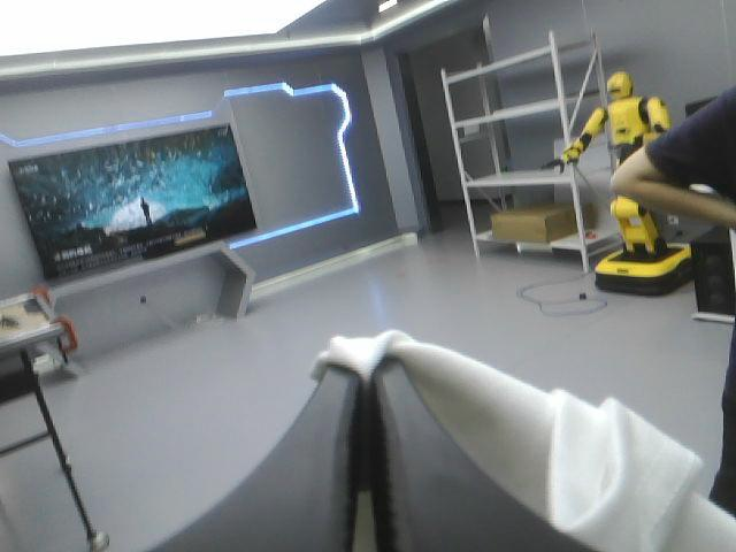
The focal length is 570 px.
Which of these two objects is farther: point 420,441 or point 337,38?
point 337,38

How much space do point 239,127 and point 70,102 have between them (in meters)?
1.20

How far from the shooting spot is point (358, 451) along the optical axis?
0.333ft

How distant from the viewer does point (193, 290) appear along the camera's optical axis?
447.8 cm

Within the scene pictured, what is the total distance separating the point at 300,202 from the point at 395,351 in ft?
15.88

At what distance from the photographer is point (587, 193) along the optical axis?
4040 mm

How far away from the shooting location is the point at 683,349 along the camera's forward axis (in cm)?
254.4

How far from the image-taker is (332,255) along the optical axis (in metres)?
5.11

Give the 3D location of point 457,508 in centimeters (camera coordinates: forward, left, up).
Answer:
(6.6, -1.1, -3.0)

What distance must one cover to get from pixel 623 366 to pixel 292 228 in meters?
3.03

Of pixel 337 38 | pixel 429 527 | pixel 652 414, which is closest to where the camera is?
pixel 429 527

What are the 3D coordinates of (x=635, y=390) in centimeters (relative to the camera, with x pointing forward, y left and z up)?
(229.4, -108.7, -57.1)

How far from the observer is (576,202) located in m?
3.91

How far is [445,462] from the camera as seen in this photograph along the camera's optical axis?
3.06 inches

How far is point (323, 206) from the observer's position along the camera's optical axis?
5032 mm

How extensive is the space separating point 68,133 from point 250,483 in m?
4.46

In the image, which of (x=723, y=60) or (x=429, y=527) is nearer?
(x=429, y=527)
